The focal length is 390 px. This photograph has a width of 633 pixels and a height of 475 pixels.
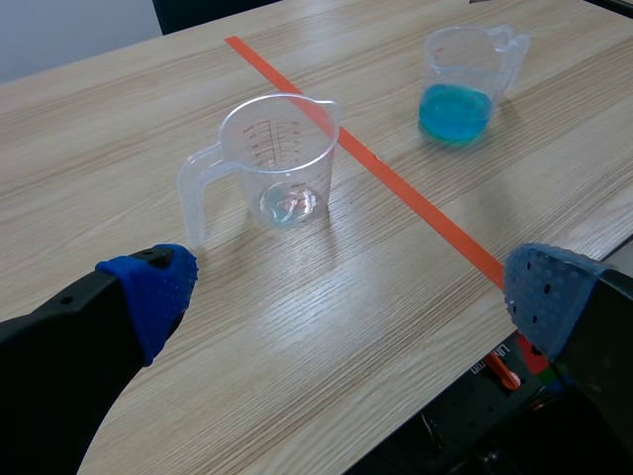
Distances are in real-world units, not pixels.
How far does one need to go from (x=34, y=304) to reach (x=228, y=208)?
17.6 centimetres

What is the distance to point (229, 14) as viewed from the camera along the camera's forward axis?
0.661m

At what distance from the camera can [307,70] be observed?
20.08 inches

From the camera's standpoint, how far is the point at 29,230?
354 millimetres

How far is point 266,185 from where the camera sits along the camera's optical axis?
29.1cm

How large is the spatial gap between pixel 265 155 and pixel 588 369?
31.9cm

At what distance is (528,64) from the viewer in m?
0.516

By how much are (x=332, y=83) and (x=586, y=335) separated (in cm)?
46.7

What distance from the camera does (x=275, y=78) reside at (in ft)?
1.635

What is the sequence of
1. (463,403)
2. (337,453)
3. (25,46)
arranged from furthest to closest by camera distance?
(25,46) > (463,403) > (337,453)

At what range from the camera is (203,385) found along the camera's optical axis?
10.70 inches

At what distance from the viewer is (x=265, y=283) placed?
1.049ft

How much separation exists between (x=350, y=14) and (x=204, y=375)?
58.1cm

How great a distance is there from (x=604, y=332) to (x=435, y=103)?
14.07 inches

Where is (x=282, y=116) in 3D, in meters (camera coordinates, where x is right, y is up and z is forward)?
(-0.032, 0.111, 0.333)

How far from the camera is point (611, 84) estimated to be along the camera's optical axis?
1.598 ft

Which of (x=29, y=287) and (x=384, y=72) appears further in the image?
(x=384, y=72)

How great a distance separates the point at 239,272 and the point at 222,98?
255mm

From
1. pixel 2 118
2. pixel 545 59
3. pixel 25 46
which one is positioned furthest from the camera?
pixel 25 46

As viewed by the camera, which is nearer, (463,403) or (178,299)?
(178,299)

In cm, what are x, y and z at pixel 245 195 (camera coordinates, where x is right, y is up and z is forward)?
(-6.2, 4.2, 32.7)

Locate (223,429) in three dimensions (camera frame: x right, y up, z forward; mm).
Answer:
(-64, -122, 255)
